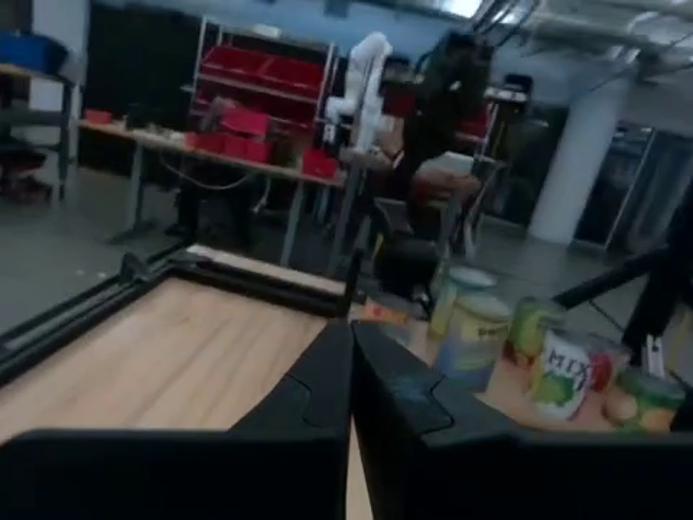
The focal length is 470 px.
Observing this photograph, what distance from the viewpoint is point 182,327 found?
60.6 centimetres

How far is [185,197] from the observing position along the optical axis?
361.8 cm

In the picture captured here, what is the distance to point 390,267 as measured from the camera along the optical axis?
716mm

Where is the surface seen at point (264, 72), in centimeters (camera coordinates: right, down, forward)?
(-73.9, -168.3, 417.5)

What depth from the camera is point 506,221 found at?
531.2 cm

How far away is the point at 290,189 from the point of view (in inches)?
145.22

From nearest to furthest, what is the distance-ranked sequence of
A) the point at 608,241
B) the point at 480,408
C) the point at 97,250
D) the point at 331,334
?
the point at 480,408 < the point at 331,334 < the point at 97,250 < the point at 608,241

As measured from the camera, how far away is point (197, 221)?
368.0 centimetres

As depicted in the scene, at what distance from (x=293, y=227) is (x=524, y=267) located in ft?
7.395

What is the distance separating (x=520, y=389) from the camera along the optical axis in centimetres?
57.9

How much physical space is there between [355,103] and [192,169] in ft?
4.517

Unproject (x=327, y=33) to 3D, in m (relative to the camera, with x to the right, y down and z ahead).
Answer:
(-0.192, -2.159, 4.469)

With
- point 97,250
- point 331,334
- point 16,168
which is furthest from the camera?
point 16,168

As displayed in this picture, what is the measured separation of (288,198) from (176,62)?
1.708m

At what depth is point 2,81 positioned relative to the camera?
3.330m

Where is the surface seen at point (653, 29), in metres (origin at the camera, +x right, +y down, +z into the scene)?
(2.945, -2.217, 4.690)

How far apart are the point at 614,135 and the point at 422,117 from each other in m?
5.265

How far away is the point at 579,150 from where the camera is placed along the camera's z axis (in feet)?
16.686

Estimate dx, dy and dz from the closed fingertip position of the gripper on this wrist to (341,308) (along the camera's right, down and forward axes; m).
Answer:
(-0.012, 0.056, 0.626)

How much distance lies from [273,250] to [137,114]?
138.7 centimetres

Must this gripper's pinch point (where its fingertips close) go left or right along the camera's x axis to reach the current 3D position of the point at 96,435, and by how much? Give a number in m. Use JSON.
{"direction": "left", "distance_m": 0.022}

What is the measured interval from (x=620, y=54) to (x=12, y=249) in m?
5.658

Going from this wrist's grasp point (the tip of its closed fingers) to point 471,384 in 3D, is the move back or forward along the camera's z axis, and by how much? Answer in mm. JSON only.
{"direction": "forward", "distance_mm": 421}

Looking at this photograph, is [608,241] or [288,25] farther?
[608,241]

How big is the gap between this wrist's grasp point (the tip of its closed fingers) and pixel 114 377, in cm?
44.9

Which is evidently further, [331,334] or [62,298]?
[62,298]

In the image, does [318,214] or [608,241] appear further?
[608,241]
